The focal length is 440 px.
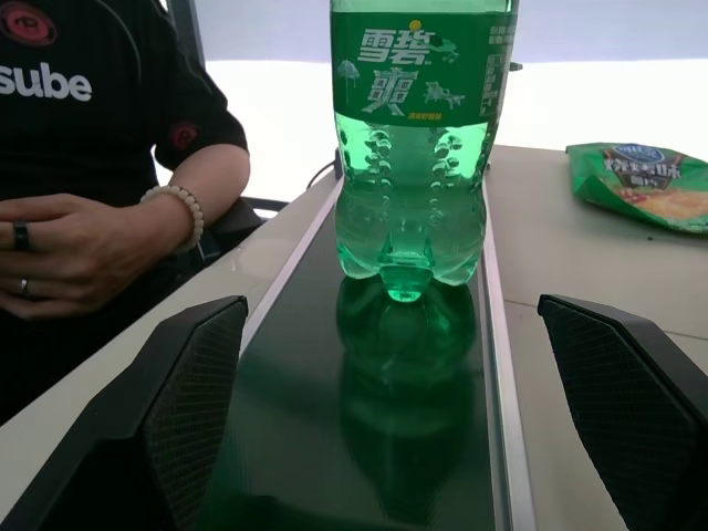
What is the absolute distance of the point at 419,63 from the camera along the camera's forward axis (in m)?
0.138

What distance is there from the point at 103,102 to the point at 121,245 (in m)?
0.233

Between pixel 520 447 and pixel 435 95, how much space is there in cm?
11.0

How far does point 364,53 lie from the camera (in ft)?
0.462

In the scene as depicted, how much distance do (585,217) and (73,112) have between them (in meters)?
0.547

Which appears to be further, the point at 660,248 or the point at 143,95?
the point at 143,95

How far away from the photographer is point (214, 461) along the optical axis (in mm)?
78

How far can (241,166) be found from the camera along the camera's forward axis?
2.001 feet

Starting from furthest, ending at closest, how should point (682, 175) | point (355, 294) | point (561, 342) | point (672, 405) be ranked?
1. point (682, 175)
2. point (355, 294)
3. point (561, 342)
4. point (672, 405)

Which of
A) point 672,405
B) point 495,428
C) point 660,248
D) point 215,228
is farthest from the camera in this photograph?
point 215,228

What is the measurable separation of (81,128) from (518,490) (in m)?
0.566

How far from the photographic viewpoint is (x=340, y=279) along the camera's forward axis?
20.2 centimetres

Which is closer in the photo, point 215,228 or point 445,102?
point 445,102

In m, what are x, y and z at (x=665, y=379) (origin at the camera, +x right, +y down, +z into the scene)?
(0.045, 0.017, 0.063)

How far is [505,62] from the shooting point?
14.5 cm

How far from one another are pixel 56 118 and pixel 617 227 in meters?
0.577

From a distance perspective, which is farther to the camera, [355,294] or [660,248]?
[660,248]

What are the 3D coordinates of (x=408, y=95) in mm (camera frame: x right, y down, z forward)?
(18, -56, 144)

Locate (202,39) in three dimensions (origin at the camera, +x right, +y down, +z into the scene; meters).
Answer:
(-0.332, -0.502, 0.959)

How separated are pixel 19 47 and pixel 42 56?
0.065 ft

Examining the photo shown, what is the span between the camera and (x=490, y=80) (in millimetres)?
144

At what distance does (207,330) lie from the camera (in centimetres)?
7.9

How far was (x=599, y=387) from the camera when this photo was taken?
78 millimetres
